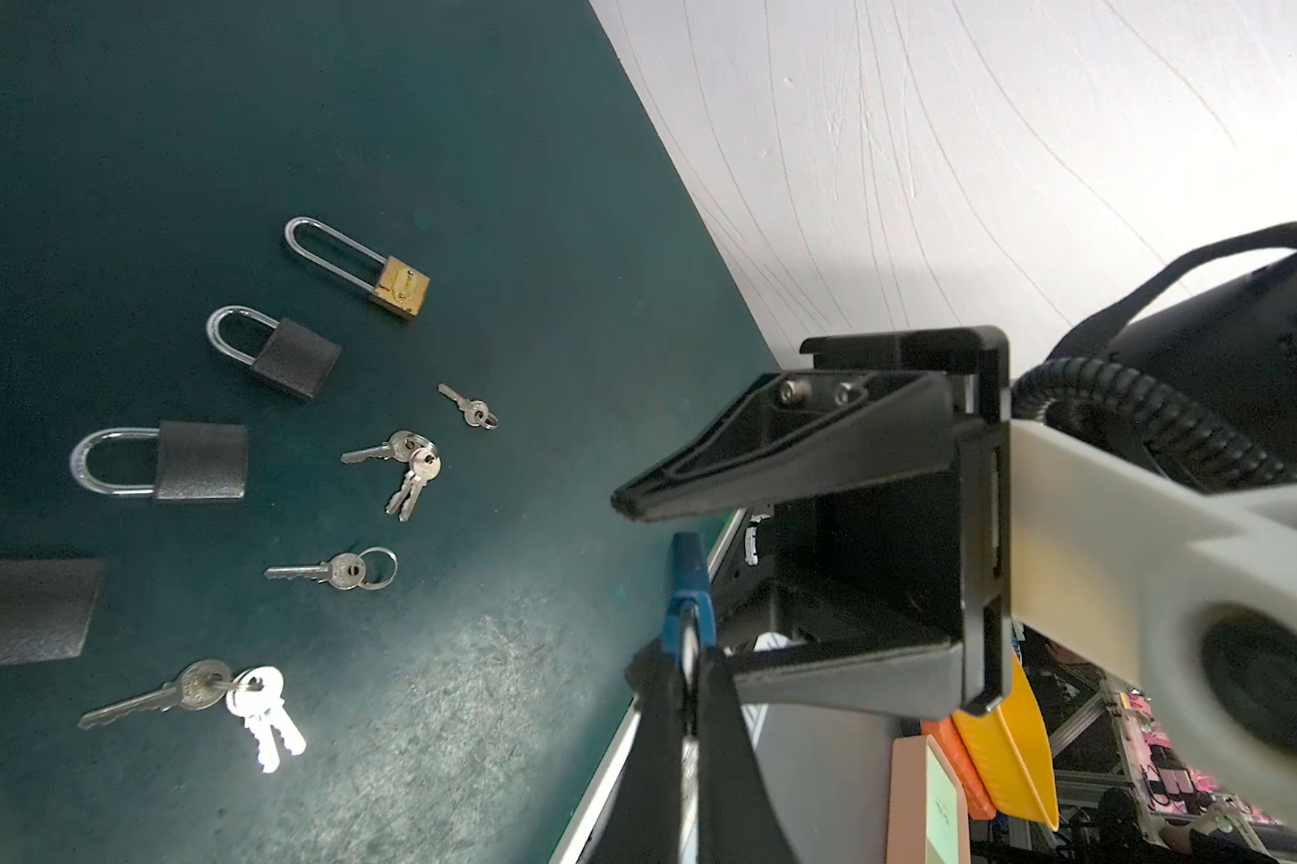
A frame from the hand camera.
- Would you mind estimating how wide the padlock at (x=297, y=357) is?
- 2.9 centimetres
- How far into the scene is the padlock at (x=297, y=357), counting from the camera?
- 25.0 centimetres
